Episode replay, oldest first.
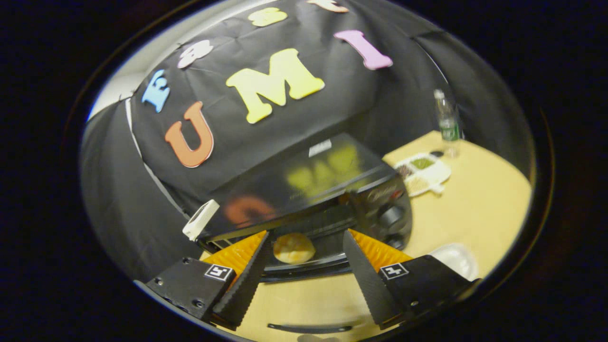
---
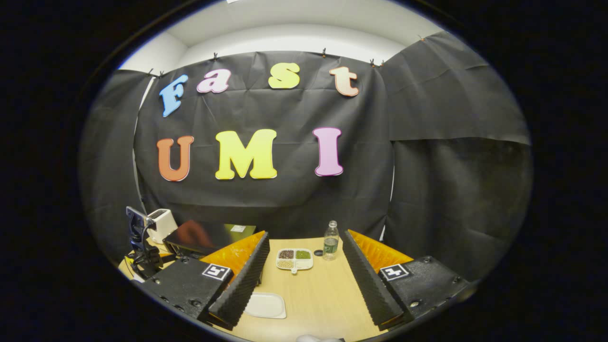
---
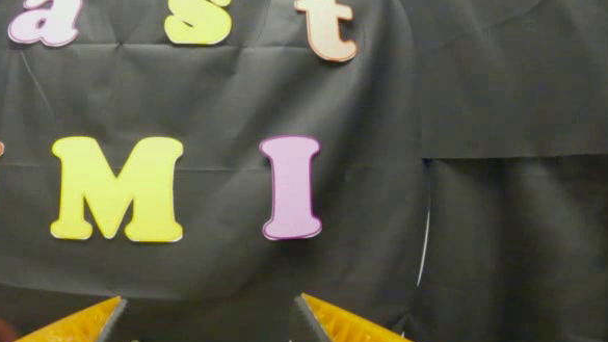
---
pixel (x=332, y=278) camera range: 92 cm
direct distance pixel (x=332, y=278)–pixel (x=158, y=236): 51 cm
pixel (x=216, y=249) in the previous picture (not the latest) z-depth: 36 cm
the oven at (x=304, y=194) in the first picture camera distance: 18 cm
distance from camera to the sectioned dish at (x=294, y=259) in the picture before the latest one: 57 cm
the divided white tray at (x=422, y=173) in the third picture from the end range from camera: 34 cm
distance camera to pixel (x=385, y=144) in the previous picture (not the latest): 86 cm
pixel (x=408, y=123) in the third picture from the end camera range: 53 cm
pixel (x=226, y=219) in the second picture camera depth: 74 cm
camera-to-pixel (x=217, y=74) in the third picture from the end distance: 44 cm
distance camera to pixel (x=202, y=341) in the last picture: 78 cm
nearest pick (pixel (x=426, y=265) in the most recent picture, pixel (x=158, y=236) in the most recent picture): pixel (x=158, y=236) in the most recent picture
